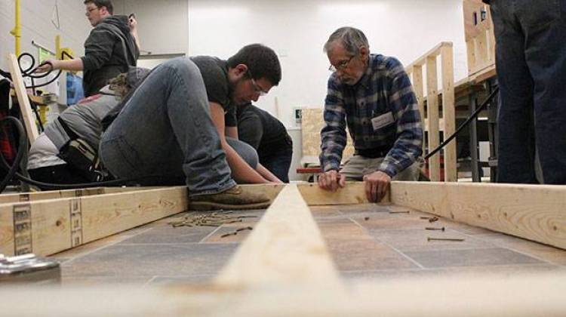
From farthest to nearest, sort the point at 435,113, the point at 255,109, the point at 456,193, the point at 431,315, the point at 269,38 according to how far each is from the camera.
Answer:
1. the point at 269,38
2. the point at 435,113
3. the point at 255,109
4. the point at 456,193
5. the point at 431,315

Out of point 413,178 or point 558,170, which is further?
point 413,178

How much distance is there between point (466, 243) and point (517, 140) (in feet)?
3.65

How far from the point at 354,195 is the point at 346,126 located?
34.1 inches

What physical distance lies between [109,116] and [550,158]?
192 centimetres

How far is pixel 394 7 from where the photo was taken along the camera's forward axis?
8.48 metres

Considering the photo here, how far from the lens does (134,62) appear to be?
3.67m

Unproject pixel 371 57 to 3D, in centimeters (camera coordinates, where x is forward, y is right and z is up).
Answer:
(277, 51, 58)

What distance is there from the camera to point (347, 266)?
930mm

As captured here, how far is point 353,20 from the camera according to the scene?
8.53 m

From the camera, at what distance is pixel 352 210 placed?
6.84 feet

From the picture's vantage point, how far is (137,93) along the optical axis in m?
2.09

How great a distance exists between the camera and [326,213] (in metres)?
1.99

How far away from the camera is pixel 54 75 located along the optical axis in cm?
584

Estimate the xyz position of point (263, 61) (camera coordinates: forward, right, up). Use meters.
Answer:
(2.26, -0.09, 0.45)

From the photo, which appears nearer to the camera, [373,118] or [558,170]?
[558,170]

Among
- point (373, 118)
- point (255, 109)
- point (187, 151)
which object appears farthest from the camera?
point (255, 109)

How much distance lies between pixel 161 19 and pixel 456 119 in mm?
5464

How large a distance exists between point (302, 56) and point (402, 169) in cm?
622

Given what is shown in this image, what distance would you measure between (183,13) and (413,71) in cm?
501

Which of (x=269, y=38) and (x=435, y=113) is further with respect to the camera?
(x=269, y=38)

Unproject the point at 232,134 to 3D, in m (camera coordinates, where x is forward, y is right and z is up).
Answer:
(2.77, -0.29, 0.14)

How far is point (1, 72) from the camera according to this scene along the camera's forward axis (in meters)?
3.60
